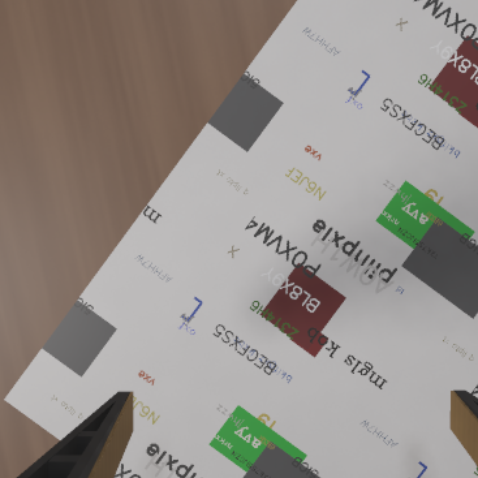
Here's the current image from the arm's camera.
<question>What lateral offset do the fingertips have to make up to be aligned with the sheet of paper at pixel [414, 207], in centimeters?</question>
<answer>4.0 cm to the right, more or less.</answer>
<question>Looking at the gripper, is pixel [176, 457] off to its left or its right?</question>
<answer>It's left for pixel [176, 457].</answer>
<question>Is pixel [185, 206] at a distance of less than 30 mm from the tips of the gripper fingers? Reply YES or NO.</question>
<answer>NO</answer>
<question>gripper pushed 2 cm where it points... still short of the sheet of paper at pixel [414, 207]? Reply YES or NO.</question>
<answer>YES</answer>
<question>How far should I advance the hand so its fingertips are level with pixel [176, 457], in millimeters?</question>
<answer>Roughly 41 mm.</answer>
